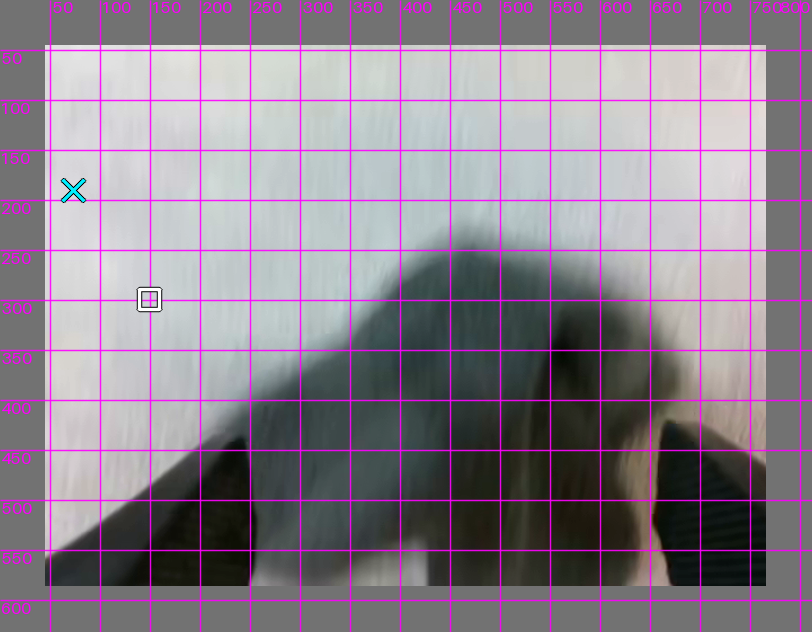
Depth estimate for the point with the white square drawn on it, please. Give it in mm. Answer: 364
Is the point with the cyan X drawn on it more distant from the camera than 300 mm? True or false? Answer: True
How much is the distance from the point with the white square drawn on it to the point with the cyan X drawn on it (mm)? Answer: 91
